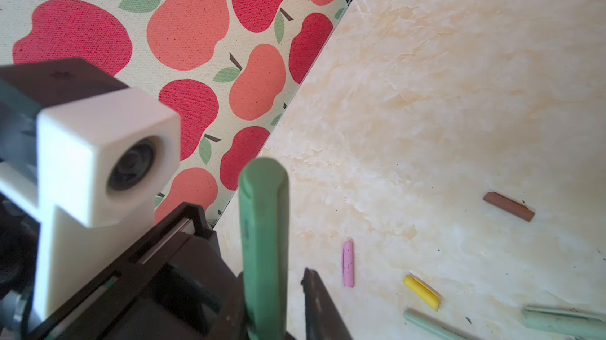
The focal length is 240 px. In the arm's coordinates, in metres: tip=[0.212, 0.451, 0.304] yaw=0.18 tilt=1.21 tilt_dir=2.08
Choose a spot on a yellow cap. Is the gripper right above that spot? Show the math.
Yellow cap: at (430, 297)
Going straight down, the gripper lands at: (437, 312)
Offset right in the picture ≈ 0.000 m
Offset up in the picture ≈ 0.013 m
Picture right, in the arm's axes = (cos(yaw), sin(yaw)) = (cos(0.18), sin(0.18)) = (0.984, 0.179)
Picture up, in the arm's axes = (-sin(yaw), cos(yaw)) = (-0.179, 0.984)
Move = offset right · picture right + offset up · picture up = 0.000 · (0.984, 0.179) + 0.013 · (-0.179, 0.984) = (-0.002, 0.013) m
New position = tip + move = (0.212, 0.451) + (-0.002, 0.013) = (0.210, 0.464) m
Distance to move = √((-0.002)² + 0.013²) = 0.013 m
Lined up (within 0.02 m)? 0.013 < 0.02, so yes
